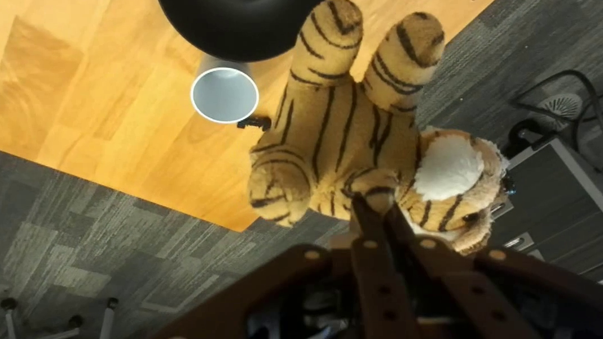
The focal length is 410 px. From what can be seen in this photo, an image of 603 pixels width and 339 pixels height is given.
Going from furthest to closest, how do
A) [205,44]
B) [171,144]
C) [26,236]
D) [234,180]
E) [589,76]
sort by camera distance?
[26,236]
[589,76]
[234,180]
[171,144]
[205,44]

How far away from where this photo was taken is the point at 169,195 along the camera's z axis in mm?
722

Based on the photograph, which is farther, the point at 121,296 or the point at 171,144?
the point at 121,296

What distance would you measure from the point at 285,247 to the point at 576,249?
1317mm

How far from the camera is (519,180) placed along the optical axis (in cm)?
164.3

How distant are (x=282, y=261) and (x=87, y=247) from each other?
2.213 metres

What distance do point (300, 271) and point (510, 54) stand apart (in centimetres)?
159.5

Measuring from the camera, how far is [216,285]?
8.033ft

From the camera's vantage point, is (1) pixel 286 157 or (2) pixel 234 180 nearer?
(1) pixel 286 157

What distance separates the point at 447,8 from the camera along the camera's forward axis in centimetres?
52.5

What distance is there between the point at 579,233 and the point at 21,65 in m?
1.613

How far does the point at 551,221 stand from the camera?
149.6 cm

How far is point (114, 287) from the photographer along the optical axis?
2.341 meters

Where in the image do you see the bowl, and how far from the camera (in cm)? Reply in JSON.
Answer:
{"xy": [234, 39], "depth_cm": 47.8}

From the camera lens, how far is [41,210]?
5.867 ft

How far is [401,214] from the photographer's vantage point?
15.2 centimetres

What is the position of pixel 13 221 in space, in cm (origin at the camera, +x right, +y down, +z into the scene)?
(-127.9, 23.4, 182.5)

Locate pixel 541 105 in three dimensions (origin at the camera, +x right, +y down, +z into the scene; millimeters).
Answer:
(942, -252, 1645)
